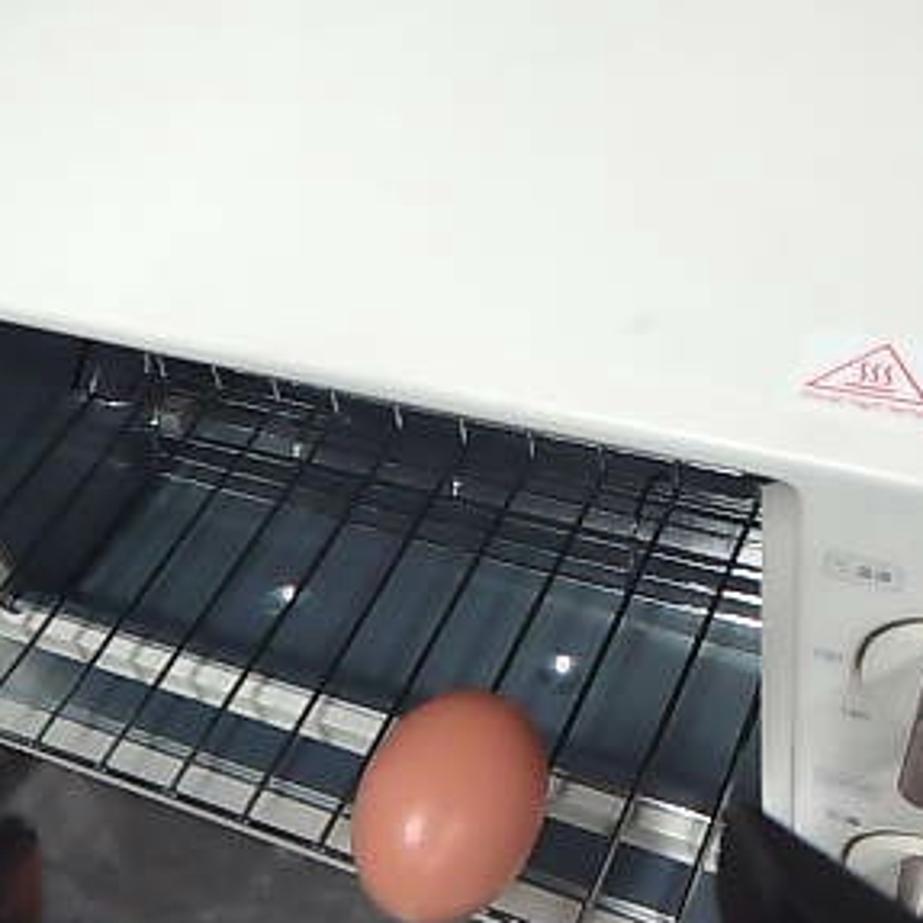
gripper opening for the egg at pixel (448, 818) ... 47 mm
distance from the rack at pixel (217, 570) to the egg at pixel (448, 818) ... 199 mm
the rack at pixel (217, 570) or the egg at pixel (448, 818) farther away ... the rack
